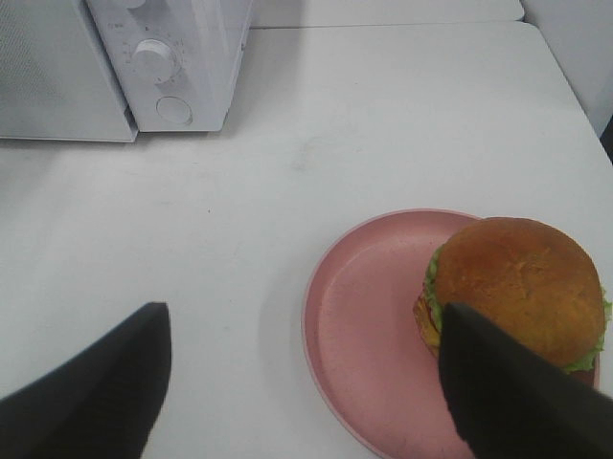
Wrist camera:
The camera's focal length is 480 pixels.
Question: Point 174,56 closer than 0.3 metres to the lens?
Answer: no

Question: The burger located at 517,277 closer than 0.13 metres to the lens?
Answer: no

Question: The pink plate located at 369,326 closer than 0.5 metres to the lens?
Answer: yes

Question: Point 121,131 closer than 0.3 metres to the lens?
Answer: no

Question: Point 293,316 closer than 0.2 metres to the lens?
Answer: no

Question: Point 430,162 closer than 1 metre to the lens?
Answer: yes

